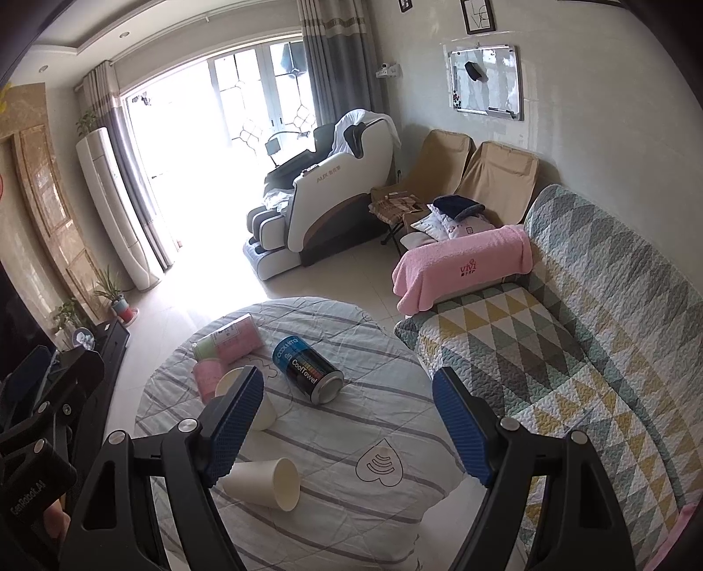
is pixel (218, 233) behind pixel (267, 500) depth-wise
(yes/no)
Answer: Yes.
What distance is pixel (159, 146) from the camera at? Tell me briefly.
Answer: The depth is 2.12 meters.
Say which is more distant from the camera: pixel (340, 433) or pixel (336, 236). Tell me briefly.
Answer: My answer is pixel (336, 236).
